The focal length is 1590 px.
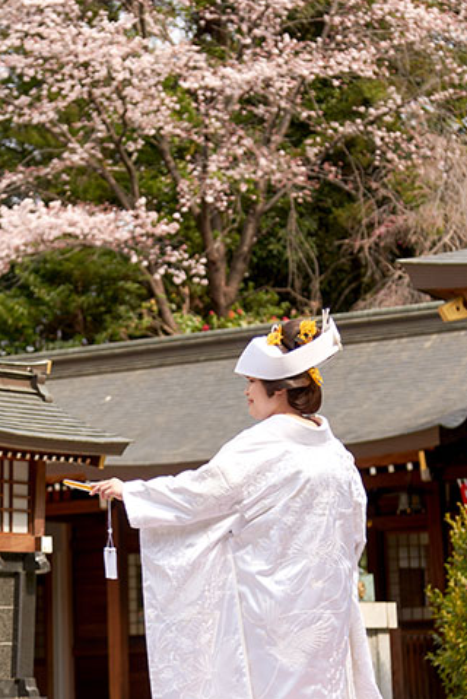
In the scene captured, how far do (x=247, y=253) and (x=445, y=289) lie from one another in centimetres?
1298

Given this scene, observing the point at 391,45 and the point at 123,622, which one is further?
the point at 391,45

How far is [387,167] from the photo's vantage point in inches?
1086

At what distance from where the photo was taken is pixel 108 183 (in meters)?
27.3

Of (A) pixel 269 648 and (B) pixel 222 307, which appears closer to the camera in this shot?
(A) pixel 269 648

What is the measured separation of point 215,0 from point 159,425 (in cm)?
1147

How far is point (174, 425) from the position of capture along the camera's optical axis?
19851 mm

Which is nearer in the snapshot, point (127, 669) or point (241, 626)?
point (241, 626)

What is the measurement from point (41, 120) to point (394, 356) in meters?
9.42

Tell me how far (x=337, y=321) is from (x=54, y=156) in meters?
10.5

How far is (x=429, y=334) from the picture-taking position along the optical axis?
2015cm

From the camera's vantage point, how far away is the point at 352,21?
1085 inches

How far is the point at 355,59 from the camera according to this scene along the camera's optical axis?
2731 centimetres

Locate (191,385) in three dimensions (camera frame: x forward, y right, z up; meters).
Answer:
(21.29, -0.56, -0.49)

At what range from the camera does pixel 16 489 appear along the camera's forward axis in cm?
979

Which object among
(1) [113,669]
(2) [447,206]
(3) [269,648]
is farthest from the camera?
(2) [447,206]

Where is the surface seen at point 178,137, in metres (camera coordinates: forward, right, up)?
(27.55, -0.94, 3.64)

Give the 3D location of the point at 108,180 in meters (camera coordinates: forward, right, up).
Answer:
(26.92, -2.10, 2.85)

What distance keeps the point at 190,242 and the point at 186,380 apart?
7.78m

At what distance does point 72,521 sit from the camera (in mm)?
21014

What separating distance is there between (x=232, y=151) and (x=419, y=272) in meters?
12.2

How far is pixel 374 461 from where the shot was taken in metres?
16.7

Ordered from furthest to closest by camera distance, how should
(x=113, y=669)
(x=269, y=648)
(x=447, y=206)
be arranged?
1. (x=447, y=206)
2. (x=113, y=669)
3. (x=269, y=648)
